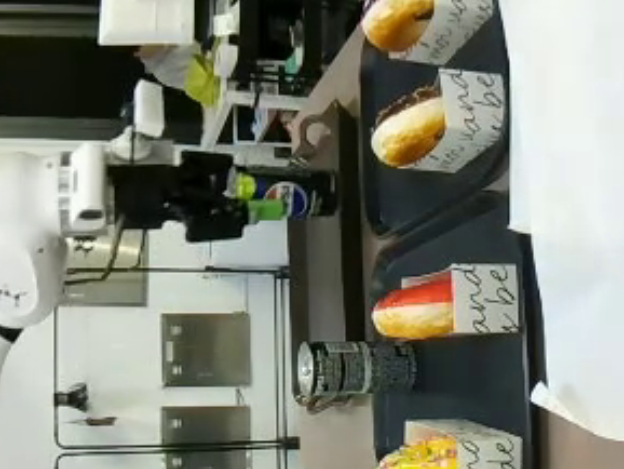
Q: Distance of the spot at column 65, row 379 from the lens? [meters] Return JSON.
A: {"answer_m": 3.41}
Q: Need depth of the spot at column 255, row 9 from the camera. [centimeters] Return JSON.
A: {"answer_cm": 261}
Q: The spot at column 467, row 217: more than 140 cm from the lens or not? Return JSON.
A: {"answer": false}
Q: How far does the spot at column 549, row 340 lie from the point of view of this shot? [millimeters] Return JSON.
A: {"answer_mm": 479}
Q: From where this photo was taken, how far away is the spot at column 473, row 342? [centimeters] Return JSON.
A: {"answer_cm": 65}
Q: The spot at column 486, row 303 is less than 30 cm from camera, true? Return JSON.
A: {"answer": false}
